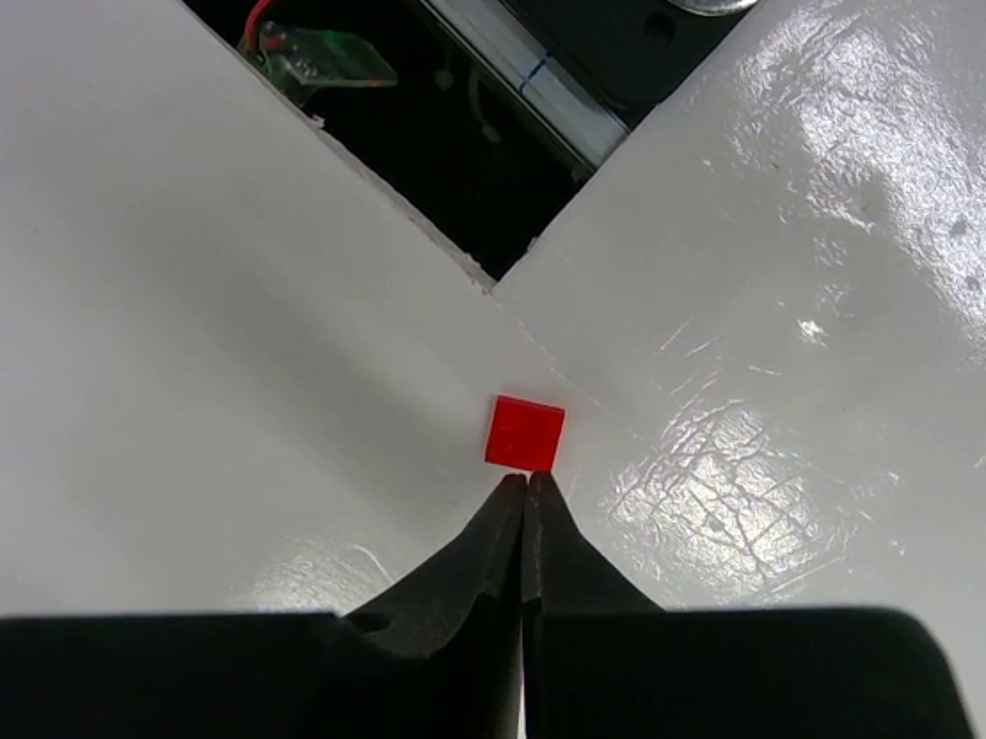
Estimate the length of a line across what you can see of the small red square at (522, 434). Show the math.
Actual size ≈ 1.5 cm
Endpoints: (492, 428), (556, 442)
Size in the image = √((556 - 492)² + (442 - 428)²) = 66 px
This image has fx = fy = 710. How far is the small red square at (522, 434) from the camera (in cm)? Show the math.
Depth = focal length × actual size / size in the image = 710 × 1.5 / 66 = 16.1 cm
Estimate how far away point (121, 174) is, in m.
0.150
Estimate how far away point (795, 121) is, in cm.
14.3
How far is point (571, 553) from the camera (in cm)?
9.8
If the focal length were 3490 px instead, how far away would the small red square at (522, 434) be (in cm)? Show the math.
Depth = focal length × actual size / size in the image = 3490 × 1.5 / 66 = 79.3 cm
